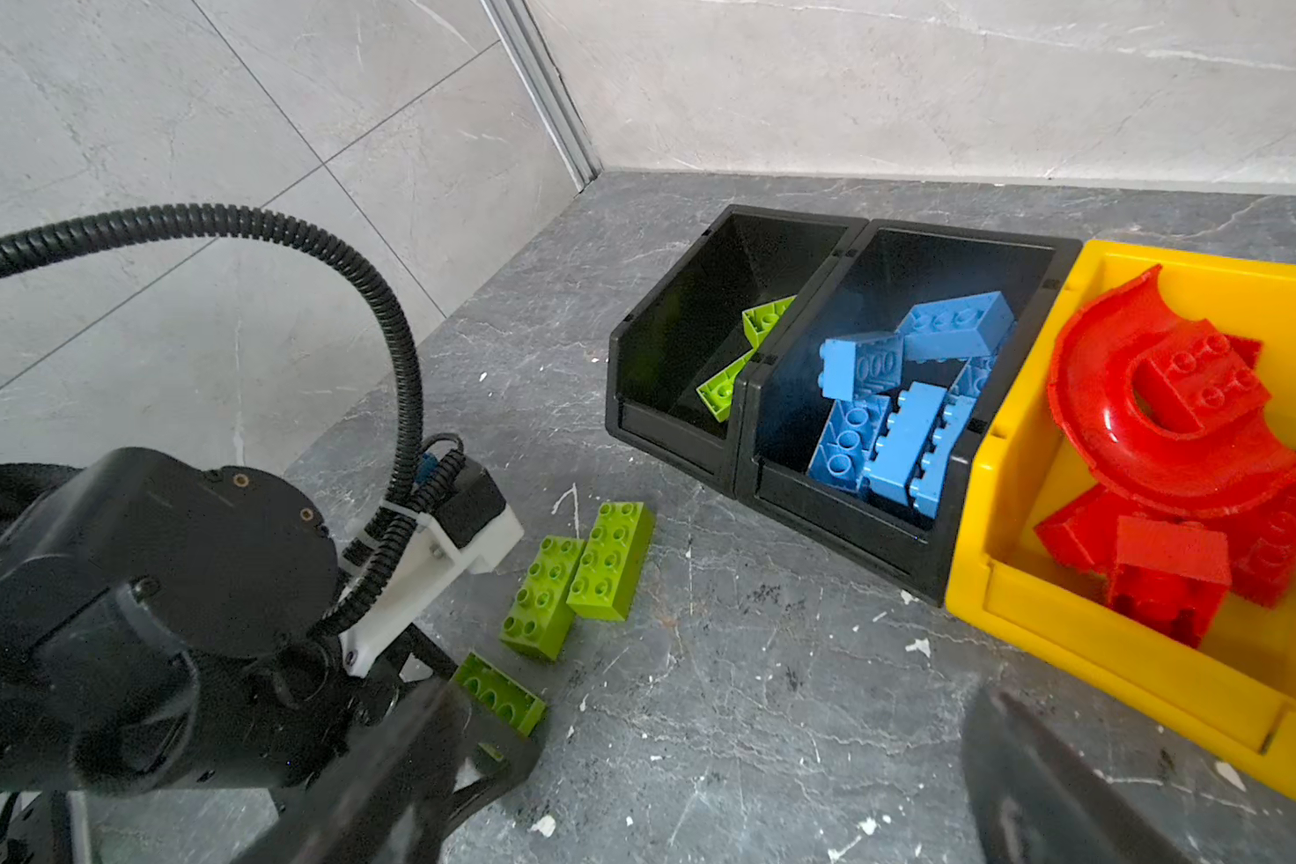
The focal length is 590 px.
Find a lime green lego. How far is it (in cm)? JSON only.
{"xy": [612, 563], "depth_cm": 34.8}
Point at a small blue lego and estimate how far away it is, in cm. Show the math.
Position in the image: (865, 358)
Opposite edges: (861, 333), (861, 399)
Apparent size = 399 - 333 = 66 px
True size ≈ 3.5 cm
Distance = focal length * true size / apparent size = 590 * 3.5 / 66 = 31.3 cm
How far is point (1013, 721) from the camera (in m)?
0.08
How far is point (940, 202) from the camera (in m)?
0.49
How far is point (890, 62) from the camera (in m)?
0.51
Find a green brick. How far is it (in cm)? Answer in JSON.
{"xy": [541, 618], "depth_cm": 34.1}
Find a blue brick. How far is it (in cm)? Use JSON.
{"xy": [958, 328], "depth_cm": 34.4}
